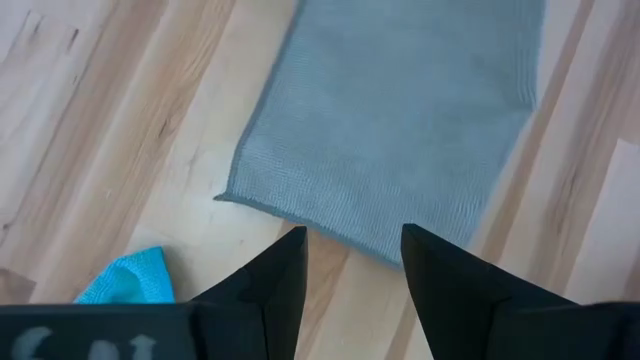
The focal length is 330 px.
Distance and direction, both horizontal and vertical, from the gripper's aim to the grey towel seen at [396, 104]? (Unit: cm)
right 3.7cm, up 3.2cm
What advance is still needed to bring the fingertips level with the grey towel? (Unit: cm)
11.7cm
